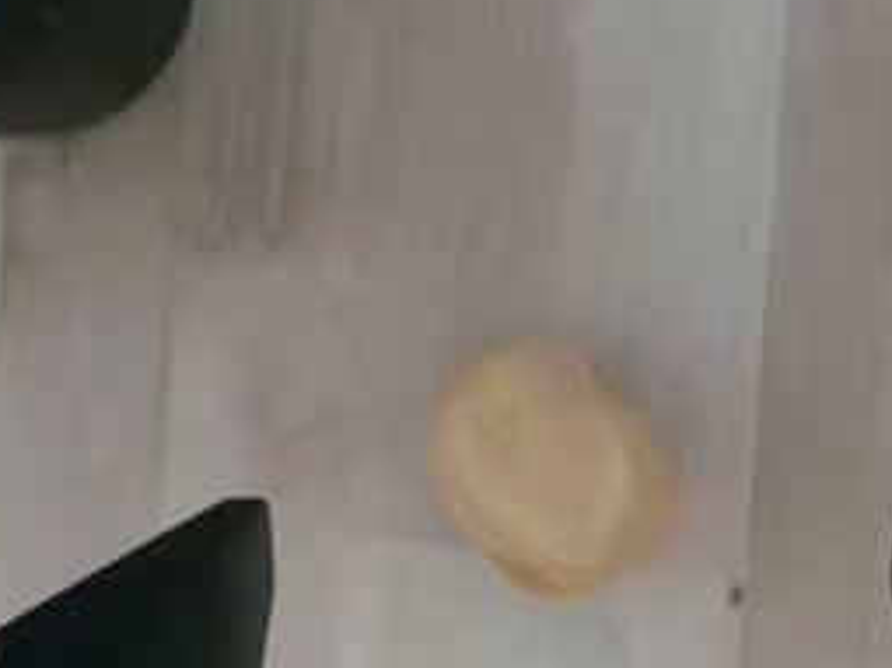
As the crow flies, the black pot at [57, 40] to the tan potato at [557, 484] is 12.5 cm.
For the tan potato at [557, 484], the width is 5.2 cm.
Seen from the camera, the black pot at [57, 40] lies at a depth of 20.5 cm.
